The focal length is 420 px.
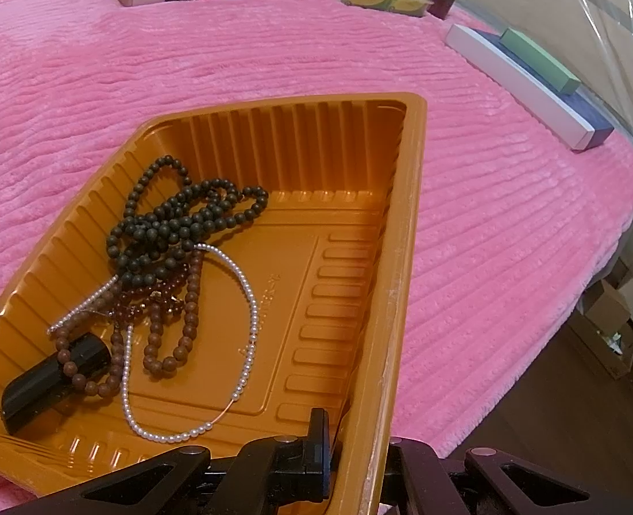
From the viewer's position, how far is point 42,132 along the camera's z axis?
0.32 m

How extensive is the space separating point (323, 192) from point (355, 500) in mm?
230

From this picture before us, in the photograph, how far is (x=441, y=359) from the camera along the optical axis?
28.9 centimetres

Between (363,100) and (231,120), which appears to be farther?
(231,120)

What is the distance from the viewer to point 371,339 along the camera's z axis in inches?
5.14

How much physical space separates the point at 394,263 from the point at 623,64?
154.1 cm

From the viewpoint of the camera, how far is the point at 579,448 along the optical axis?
0.90 m

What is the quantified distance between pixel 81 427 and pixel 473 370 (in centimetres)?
26.1

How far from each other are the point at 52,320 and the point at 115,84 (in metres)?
0.29

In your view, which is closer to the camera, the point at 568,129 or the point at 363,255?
the point at 363,255

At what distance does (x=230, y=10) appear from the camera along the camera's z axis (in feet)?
1.94

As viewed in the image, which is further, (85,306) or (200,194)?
(200,194)

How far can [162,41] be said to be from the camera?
47.5cm

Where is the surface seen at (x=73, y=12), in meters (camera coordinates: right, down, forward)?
(-0.365, -0.383, 0.497)

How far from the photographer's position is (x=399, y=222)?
173 millimetres

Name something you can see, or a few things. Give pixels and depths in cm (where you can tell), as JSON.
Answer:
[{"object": "pearl string", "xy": [253, 326]}, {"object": "black case", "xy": [49, 380], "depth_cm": 18.1}]

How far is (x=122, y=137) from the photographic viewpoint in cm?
34.0

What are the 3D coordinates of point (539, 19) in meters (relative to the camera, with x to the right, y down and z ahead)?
(0.794, -0.915, 1.263)
